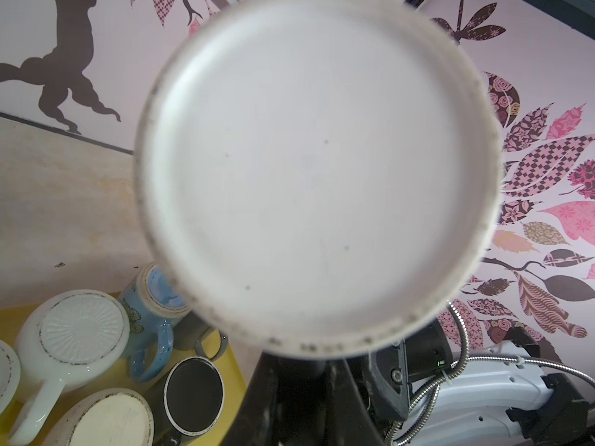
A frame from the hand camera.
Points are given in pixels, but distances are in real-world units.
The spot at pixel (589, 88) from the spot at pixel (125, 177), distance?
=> 106.1 centimetres
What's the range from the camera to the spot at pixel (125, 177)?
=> 55.7 centimetres
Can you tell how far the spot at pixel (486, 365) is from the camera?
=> 32.2 centimetres
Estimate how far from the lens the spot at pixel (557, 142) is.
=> 57.1 centimetres
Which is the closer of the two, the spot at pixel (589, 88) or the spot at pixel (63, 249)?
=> the spot at pixel (63, 249)
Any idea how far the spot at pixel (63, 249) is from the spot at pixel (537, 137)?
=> 98.7 centimetres
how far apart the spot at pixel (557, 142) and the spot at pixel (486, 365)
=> 56.1 centimetres
